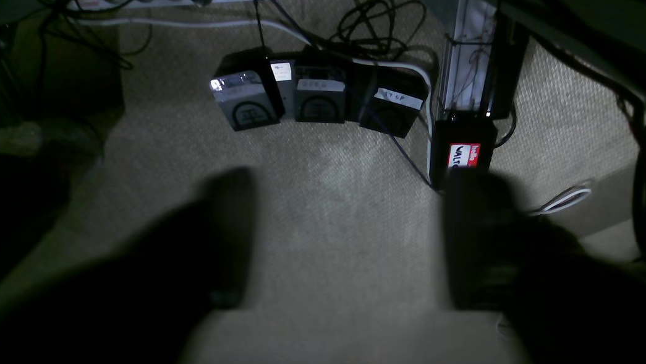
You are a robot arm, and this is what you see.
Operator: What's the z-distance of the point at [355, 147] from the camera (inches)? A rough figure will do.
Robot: 23 in
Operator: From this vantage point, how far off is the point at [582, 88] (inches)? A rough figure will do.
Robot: 19 in
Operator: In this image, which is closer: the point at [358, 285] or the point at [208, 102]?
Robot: the point at [208, 102]
